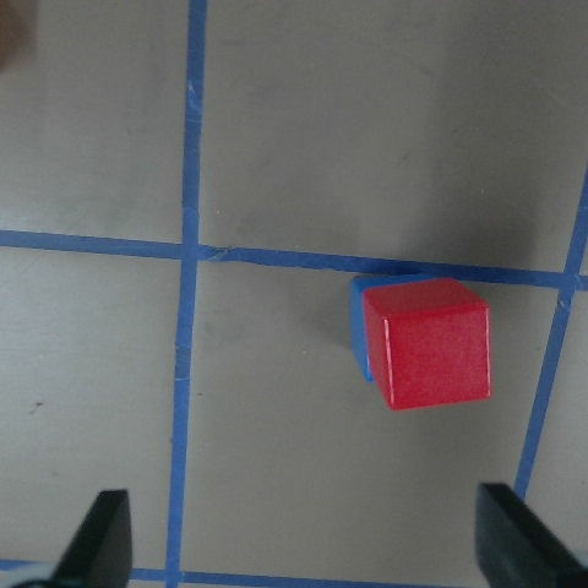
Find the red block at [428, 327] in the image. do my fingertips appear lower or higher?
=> lower
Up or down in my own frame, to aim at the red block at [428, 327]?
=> up
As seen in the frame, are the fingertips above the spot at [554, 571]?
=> yes
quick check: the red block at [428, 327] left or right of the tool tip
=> right
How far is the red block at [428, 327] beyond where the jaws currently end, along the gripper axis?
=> ~4.1 inches
